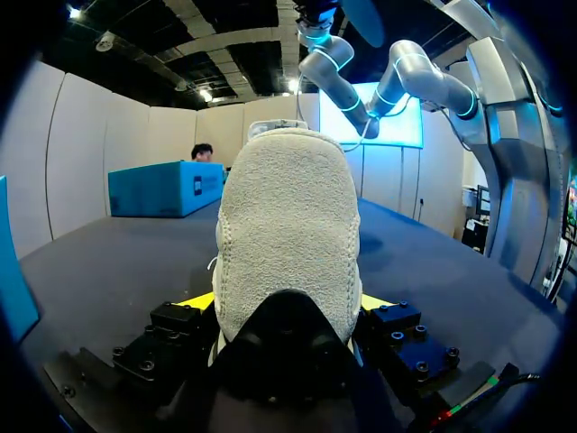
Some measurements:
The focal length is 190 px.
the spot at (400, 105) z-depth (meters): 1.24
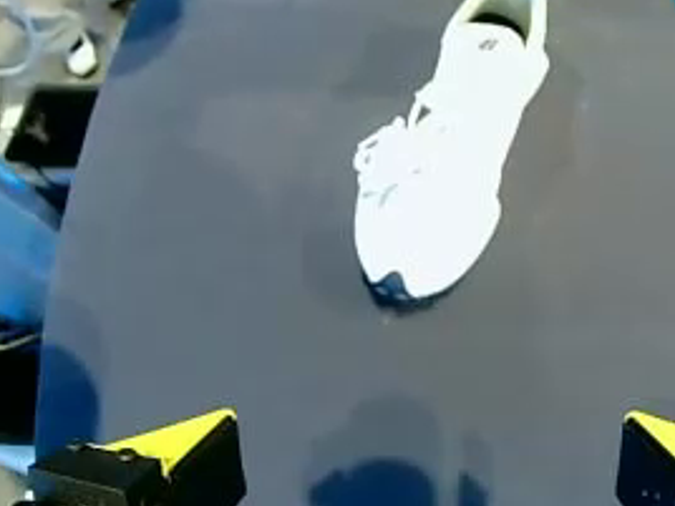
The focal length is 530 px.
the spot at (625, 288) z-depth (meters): 0.39
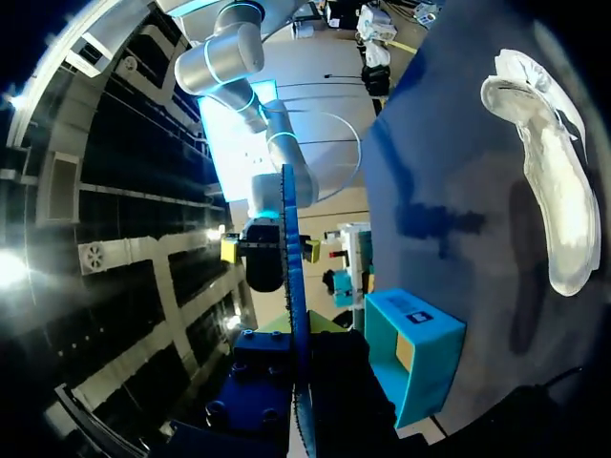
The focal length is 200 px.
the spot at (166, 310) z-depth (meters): 3.22
